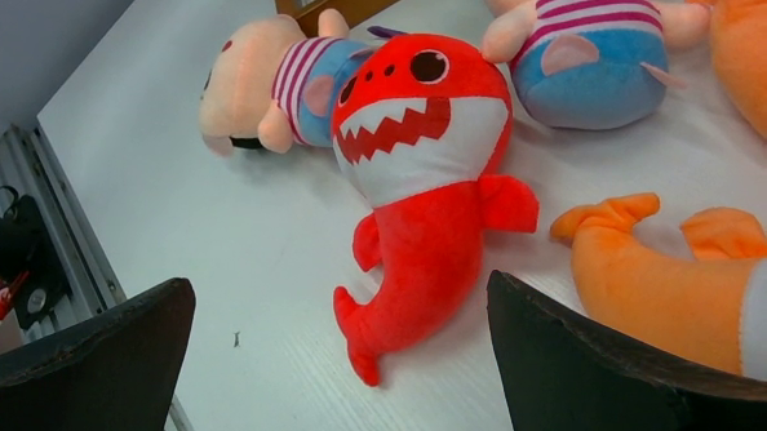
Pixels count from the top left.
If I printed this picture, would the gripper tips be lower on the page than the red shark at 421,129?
yes

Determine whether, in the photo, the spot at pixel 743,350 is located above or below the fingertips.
below

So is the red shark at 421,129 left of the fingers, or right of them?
right

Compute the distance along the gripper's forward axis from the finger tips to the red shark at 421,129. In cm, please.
14.2 centimetres

